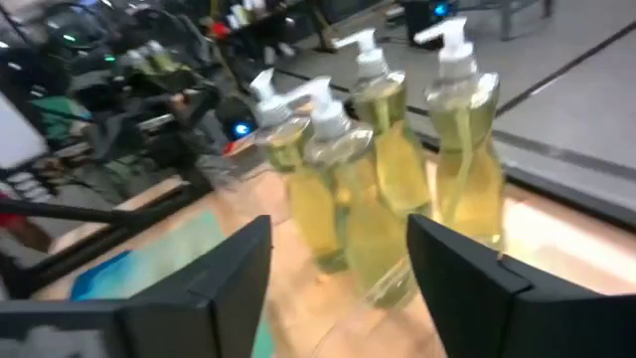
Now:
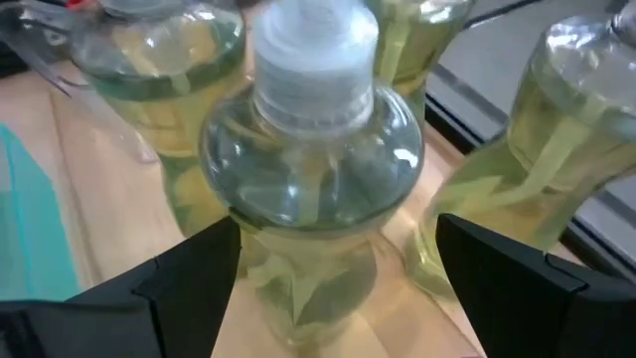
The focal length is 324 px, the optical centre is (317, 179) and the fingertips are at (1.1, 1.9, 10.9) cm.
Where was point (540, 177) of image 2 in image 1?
[467, 147]
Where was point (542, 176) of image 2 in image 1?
[468, 146]
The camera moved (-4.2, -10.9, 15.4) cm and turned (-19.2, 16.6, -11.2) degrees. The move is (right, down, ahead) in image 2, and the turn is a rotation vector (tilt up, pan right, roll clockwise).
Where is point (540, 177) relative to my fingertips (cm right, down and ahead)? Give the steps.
Match in image 1: (467, 147)
Lens distortion: small
With the camera's turn undone = (467, 147) rotated by (19.2, -16.6, 11.2) degrees = (384, 59)
Shift in x = 384 - 540 = -156 px
Pixels from centre = 384 - 317 = 67 px
Depth = (focal length * move right - pixels from centre * move ahead) / shift = (324 * (-4.2) - 67 * 15.4) / (-156) = (-1360.8 - 1031.8) / (-156) = -2392.6 / (-156) = 15.3 cm
Right of the camera = (x - centre x) * depth / focal length = (540 - 317) * 15.3 / 324 = 10.5 cm
Down from the camera = (y - centre y) * depth / focal length = (177 - 179) * 15.3 / 324 = -0.1 cm
From the fingertips = (right, down, depth) - fingertips = (10.5, -0.1, 15.3) - (1.1, 1.9, 10.9) = (9.4, -2.0, 4.4) cm
If I closed now, would that point be between the fingertips? no
